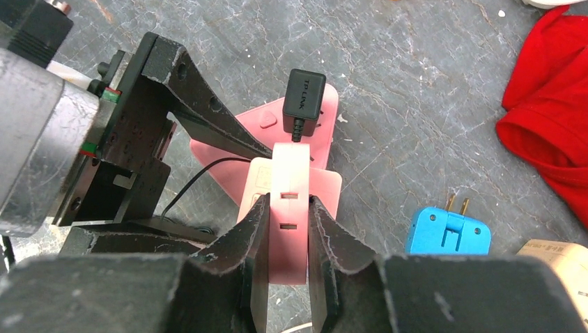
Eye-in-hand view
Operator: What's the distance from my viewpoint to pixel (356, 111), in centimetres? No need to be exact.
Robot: 30 centimetres
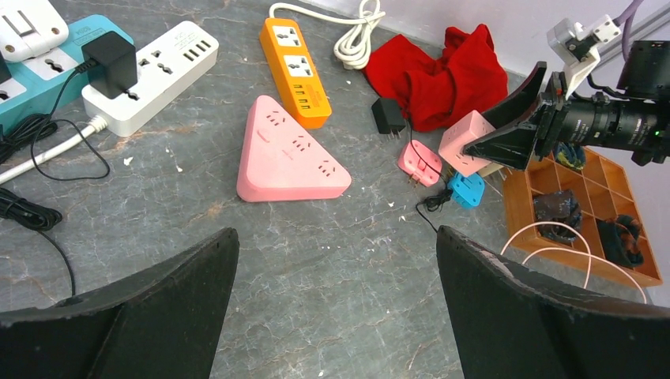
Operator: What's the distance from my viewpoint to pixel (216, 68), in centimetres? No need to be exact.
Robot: 43 centimetres
